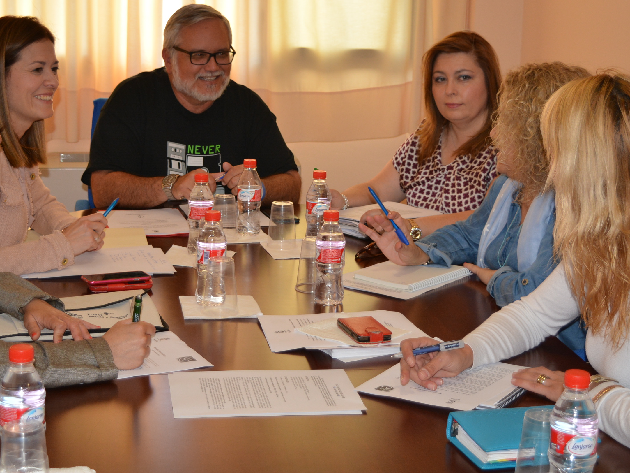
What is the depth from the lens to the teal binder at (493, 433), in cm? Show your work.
Opposite edges: (448, 414), (552, 408)
True size parallel to the image plane ≈ 15.1 cm
Size in the image = √((552 − 448)² + (414 − 408)²) = 104 px
Focal length ≈ 1260 px
Depth = focal length × true size / size in the image = 1260 × 15.1 / 104 = 182.9 cm
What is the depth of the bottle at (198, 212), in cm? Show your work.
Opposite edges: (197, 172), (195, 254)
True size parallel to the image plane ≈ 19.3 cm
Size in the image = √((197 − 195)² + (254 − 172)²) = 82 px
Depth = focal length × true size / size in the image = 1260 × 19.3 / 82 = 296.6 cm
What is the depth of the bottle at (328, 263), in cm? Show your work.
Opposite edges: (331, 209), (328, 305)
True size parallel to the image plane ≈ 19.5 cm
Size in the image = √((331 − 328)² + (305 − 209)²) = 96 px
Depth = focal length × true size / size in the image = 1260 × 19.5 / 96 = 255.9 cm
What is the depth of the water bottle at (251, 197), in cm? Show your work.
Opposite edges: (249, 159), (249, 235)
True size parallel to the image plane ≈ 19.4 cm
Size in the image = 235 − 159 = 76 px
Depth = focal length × true size / size in the image = 1260 × 19.4 / 76 = 321.6 cm
